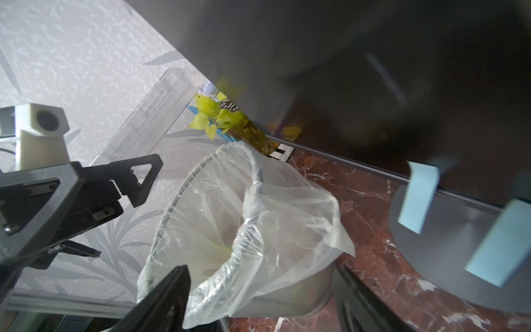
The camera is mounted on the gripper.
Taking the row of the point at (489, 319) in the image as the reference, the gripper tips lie above it.
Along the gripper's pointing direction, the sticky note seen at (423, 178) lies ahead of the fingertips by 8.3 centimetres.
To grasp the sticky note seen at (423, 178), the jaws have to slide right.
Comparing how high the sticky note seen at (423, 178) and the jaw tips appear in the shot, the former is higher.
